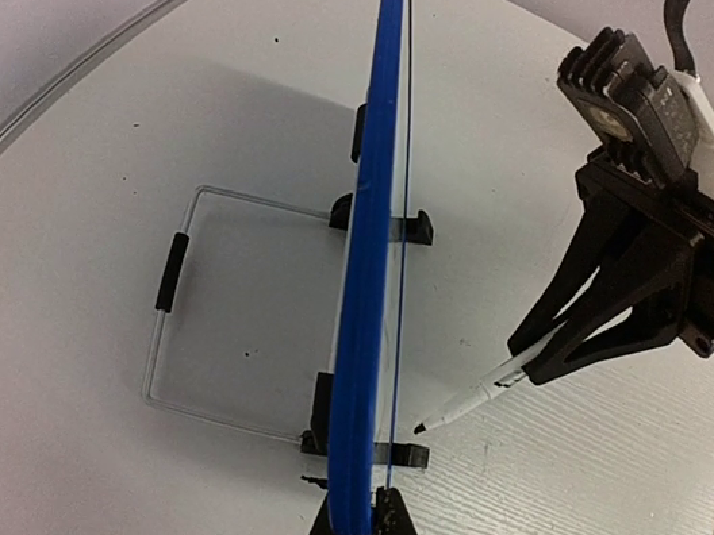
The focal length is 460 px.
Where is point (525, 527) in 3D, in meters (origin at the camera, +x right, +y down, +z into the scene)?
(0.108, 0.168, 0.251)

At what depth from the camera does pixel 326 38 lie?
447mm

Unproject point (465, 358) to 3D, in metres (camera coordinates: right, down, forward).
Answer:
(0.074, 0.062, 0.302)

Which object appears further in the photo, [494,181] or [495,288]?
[494,181]

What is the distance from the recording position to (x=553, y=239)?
0.361 metres

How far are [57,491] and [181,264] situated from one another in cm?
17.7

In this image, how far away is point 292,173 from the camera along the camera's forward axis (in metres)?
0.357

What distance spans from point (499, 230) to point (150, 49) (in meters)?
0.388

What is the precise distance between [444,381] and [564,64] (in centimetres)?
21.8

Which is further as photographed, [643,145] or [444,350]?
[444,350]

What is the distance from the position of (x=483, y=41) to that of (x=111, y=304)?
476 mm

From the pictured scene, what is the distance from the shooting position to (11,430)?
0.767 feet

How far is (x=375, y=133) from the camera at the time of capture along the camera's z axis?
0.261 ft

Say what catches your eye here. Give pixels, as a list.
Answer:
- thin wire stand (169,307)
- white marker (467,399)

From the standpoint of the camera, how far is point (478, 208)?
362mm

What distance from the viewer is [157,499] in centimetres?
23.4

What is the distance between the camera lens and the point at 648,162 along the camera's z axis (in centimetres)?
13.1

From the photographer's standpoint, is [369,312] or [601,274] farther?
[601,274]
